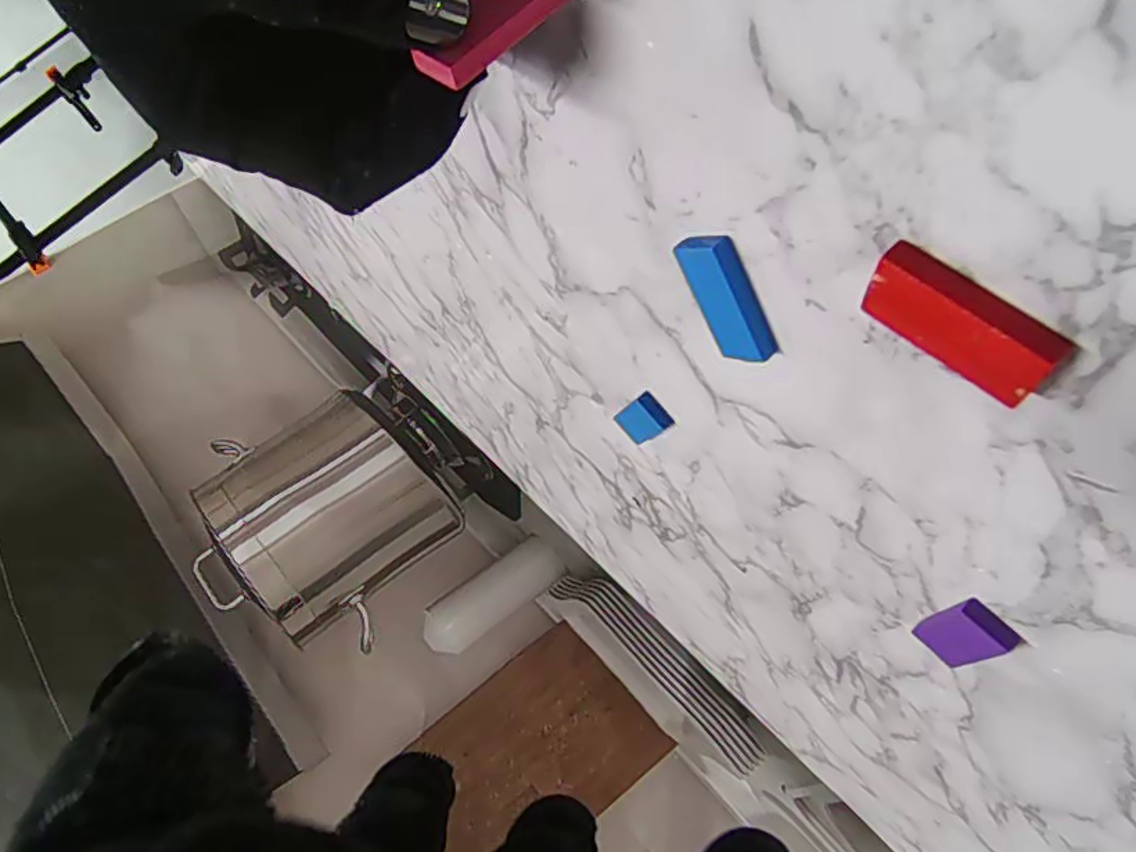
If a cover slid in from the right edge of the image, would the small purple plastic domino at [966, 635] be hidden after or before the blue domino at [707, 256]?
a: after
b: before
b
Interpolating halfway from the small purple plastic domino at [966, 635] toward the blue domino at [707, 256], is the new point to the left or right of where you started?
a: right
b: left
b
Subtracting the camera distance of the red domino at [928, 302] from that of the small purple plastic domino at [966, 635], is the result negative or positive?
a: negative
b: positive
b
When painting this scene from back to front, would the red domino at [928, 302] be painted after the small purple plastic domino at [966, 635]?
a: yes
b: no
a
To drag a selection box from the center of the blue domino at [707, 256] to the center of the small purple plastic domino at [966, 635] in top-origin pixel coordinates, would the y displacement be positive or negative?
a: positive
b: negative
a
